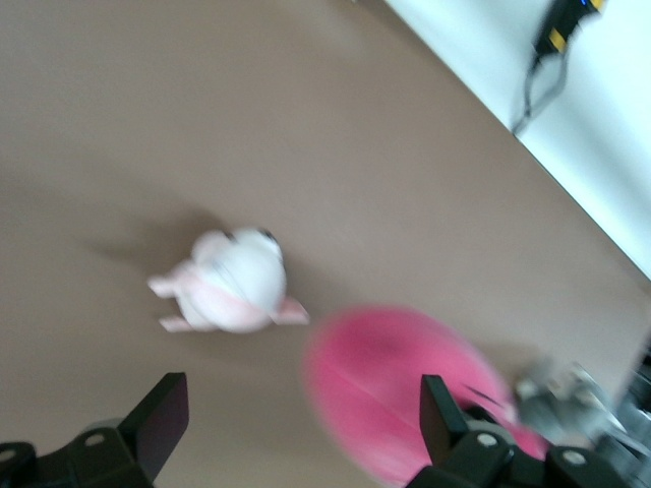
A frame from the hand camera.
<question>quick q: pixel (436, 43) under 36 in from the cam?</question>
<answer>Yes</answer>
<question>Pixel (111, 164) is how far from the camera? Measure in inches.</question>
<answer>18.2 in</answer>
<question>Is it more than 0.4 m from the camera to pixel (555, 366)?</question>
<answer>Yes</answer>
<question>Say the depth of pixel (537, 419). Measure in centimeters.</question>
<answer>81.7 cm</answer>
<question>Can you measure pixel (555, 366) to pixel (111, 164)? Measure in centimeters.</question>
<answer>99.1 cm</answer>
